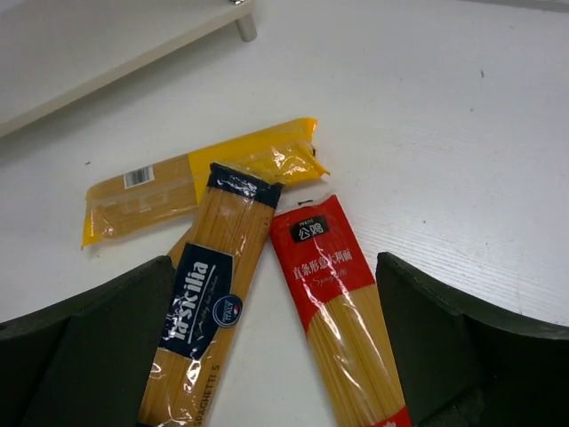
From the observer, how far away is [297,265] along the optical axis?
0.354 metres

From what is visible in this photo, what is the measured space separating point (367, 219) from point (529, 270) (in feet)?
0.543

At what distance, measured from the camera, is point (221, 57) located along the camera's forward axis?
502 mm

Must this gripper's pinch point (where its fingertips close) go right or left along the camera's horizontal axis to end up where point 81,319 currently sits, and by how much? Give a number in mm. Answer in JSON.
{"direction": "left", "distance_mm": 44}

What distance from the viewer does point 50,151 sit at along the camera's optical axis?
0.492m

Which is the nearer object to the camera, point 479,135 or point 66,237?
point 479,135

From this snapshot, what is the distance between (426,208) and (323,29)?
294 millimetres

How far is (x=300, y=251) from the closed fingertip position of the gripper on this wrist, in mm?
210

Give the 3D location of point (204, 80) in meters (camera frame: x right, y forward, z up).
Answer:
(-0.116, 0.492, 0.191)

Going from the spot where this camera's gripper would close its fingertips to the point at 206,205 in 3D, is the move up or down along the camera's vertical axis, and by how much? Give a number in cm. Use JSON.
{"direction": "up", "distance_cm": 3.0}

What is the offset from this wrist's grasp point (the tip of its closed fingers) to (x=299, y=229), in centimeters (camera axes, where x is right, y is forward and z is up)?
(1.9, 21.6, 0.5)

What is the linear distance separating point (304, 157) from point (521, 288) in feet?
0.840

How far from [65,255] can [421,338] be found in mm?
456

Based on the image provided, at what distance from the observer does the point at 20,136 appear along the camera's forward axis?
0.510 m

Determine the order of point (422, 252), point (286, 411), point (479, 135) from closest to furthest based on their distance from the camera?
point (286, 411) < point (422, 252) < point (479, 135)

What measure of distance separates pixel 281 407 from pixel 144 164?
33.5 centimetres

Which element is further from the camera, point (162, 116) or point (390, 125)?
point (162, 116)

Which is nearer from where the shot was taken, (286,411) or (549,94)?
(286,411)

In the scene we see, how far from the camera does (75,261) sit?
427 millimetres

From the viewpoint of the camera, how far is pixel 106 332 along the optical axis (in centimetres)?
9.4

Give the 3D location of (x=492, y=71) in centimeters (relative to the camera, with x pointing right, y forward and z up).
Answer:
(25.3, 42.6, 17.7)

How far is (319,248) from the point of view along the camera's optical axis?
0.355 meters

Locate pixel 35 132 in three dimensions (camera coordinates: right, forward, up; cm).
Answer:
(-36.8, 50.9, 12.2)

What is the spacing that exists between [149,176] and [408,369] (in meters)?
0.380

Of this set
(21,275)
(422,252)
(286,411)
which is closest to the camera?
(286,411)

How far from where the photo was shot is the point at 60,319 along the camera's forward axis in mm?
81

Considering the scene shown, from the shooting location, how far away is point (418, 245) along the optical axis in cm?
36.9
